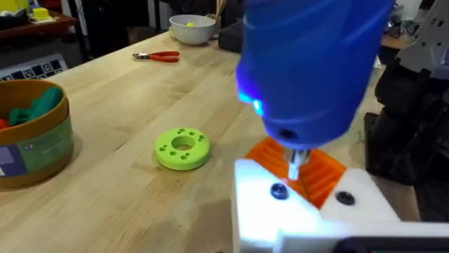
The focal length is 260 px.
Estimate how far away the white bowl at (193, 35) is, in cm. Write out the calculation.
Real size ≈ 13.2 cm
Opposite edges: (172, 29), (213, 29)
Apparent size = 213 - 172 = 41 px
Depth = focal length · real size / apparent size = 260 · 13.2 / 41 = 83.7 cm
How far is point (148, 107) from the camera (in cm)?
52.6
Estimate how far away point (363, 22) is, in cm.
6.7
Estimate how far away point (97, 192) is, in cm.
34.4
